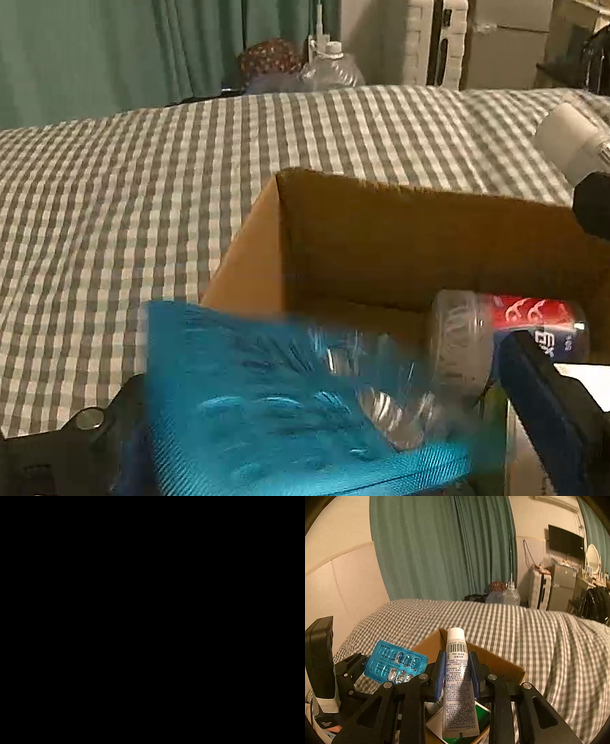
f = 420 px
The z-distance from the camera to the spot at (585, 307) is 8.8 inches.
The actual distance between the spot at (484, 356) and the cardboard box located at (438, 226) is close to 2.9 inches.
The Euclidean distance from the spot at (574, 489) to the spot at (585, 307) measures 8.1 inches.
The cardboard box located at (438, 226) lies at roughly 8.5 inches from the camera.
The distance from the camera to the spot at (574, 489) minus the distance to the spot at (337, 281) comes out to -8.0 inches.
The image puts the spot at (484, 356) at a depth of 7.3 inches.
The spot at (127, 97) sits 58.2 inches from the camera.
